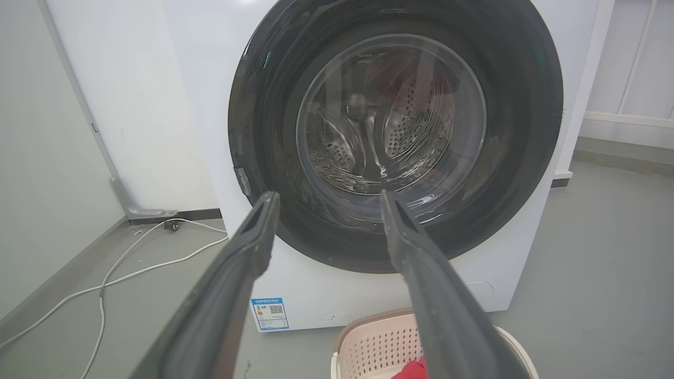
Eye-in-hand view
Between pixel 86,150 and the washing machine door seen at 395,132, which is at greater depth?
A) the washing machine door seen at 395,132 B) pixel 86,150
B
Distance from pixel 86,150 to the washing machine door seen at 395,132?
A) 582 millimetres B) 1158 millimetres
B
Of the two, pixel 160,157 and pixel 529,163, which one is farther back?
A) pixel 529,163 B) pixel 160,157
B
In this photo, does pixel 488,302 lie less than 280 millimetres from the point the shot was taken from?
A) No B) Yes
A
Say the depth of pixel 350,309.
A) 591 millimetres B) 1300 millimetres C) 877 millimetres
A
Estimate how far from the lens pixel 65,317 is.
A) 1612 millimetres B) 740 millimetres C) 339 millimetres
B
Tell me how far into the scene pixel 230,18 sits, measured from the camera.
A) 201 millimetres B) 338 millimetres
B
